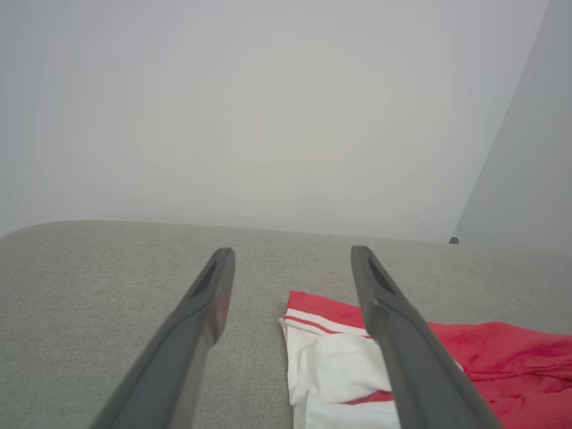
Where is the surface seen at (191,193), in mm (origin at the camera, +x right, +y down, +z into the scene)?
(-215, -46, 677)

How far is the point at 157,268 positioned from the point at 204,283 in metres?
0.306

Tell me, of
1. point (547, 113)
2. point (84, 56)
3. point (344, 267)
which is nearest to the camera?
point (344, 267)

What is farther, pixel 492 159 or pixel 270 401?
pixel 492 159

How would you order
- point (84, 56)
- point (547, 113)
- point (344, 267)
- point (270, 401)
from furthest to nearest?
point (547, 113), point (84, 56), point (344, 267), point (270, 401)

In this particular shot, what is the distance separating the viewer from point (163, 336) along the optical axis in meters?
0.072

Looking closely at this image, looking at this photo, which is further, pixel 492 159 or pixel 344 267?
pixel 492 159

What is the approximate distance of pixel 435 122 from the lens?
0.643 metres

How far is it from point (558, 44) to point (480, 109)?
0.731 feet

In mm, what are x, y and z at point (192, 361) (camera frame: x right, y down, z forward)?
(-22, 34, 69)

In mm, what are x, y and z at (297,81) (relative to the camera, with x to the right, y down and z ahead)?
(22, -267, 582)

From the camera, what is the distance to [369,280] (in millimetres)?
88

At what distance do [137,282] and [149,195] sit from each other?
0.384 metres

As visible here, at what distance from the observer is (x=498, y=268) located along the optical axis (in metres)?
0.456

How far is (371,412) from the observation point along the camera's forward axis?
207 millimetres

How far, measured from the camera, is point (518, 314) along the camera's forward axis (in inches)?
13.80

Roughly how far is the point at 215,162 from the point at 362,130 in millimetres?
333

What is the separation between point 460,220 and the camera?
80.5 cm

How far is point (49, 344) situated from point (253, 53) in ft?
1.747

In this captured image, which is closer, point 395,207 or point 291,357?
point 291,357

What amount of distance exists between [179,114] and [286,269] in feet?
1.352

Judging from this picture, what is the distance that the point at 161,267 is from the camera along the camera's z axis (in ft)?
1.198

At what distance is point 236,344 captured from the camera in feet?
0.890
